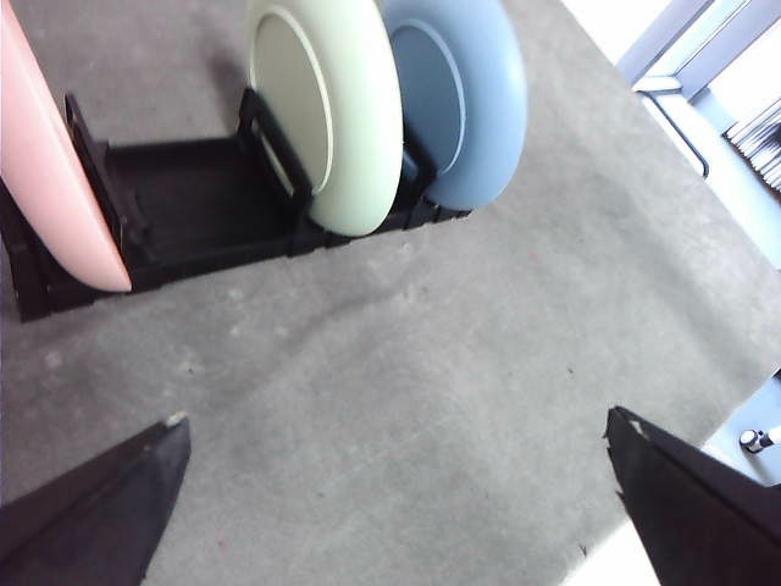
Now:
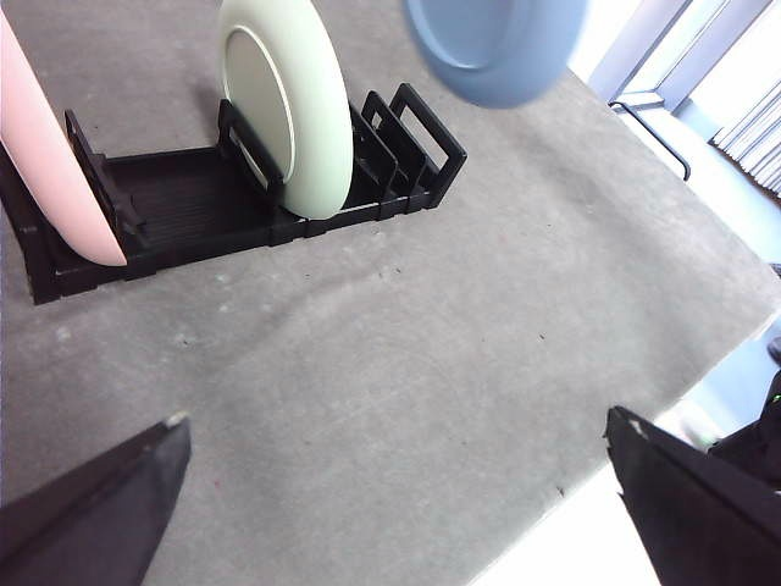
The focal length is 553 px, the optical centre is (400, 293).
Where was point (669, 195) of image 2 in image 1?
[703, 211]
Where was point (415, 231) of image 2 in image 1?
[444, 243]
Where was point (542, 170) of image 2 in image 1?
[577, 177]
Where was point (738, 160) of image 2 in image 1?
[750, 157]
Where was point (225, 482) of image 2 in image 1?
[229, 543]
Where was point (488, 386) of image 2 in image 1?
[514, 428]
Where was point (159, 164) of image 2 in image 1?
[169, 155]
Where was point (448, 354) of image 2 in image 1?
[473, 390]
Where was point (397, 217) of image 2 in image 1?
[425, 227]
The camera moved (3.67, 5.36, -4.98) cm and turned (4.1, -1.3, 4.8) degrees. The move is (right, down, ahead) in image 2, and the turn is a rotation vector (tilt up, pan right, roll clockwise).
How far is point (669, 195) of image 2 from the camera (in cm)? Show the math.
Same point in image 1: (703, 211)
Lens distortion: small
Without the rotation = (703, 211) rotated by (-4.1, 1.3, -4.8) degrees = (710, 225)
Parallax in x = 710 - 669 = 41 px
Pixels from centre = 710 - 400 = 310 px
Depth = (focal length · move right - pixels from centre · move ahead) / parallax = (553 · 3.67 - 310 · (-4.98)) / 41 = (2029.51 - (-1543.8)) / 41 = 3573.31 / 41 = 87.2 cm
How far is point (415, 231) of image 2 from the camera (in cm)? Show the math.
Same point in image 1: (444, 243)
Lens distortion: small
Without the rotation = (444, 243) rotated by (-4.1, 1.3, -4.8) degrees = (454, 279)
Parallax in y = 279 - 231 = 48 px
Pixels from centre = 279 - 293 = -14 px
Depth = (focal length · move down - pixels from centre · move ahead) / parallax = (553 · 5.36 - (-14) · (-4.98)) / 48 = (2964.08 - 69.72) / 48 = 2894.36 / 48 = 60.3 cm
